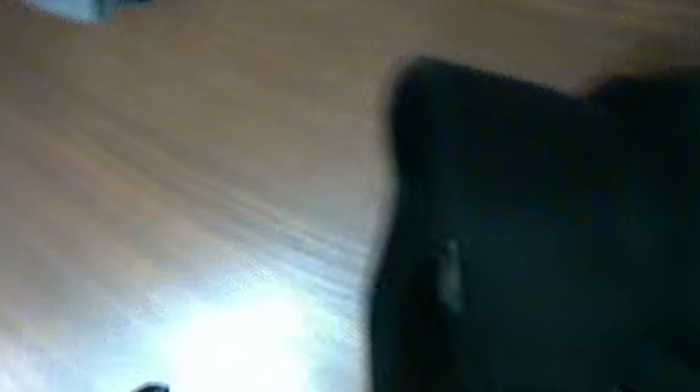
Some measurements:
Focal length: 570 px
the surface at (440, 274) distance from the surface at (134, 195): 27.5 centimetres
Distance (the surface at (99, 120), the surface at (518, 349)): 37.7 centimetres
3D distance between the surface at (659, 61) and the surface at (63, 11): 33.8 centimetres
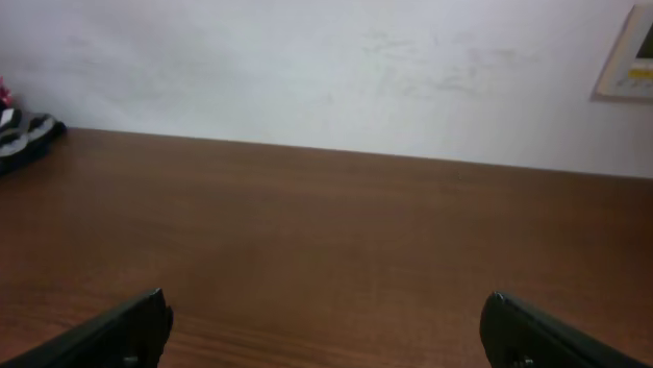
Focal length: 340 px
the surface at (407, 196) distance from the surface at (164, 333): 45.7 centimetres
Distance (the surface at (149, 75), the surface at (294, 245)): 43.7 centimetres
3D distance between the surface at (488, 283) and the surface at (498, 150): 30.3 centimetres
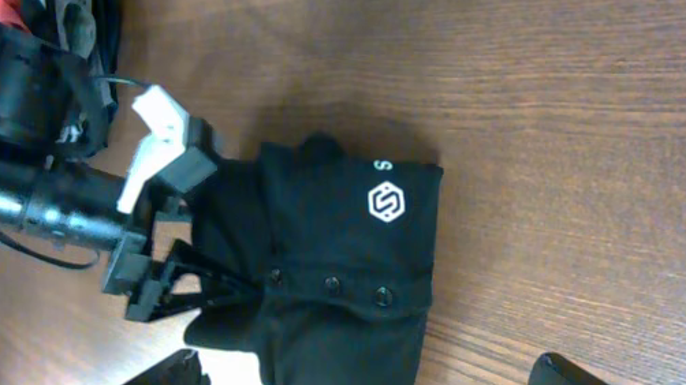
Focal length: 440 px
the surface at (115, 290) distance from the surface at (524, 258): 27.5 centimetres
Distance (the surface at (468, 198), the surface at (71, 277)): 59.7 centimetres
3D distance between the surface at (4, 82) and the surface at (23, 40): 2.7 centimetres
